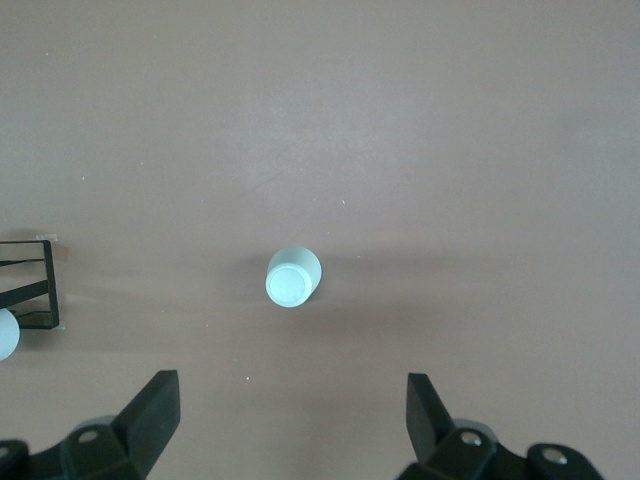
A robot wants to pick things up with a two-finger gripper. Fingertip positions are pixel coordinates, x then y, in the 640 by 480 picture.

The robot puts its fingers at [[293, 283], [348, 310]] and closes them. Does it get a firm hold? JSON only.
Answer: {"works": false, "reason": "finger_hits_object"}

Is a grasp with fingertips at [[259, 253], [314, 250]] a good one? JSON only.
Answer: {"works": false, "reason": "slips"}

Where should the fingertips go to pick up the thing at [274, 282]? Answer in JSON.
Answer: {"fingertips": [[263, 265], [320, 290]]}

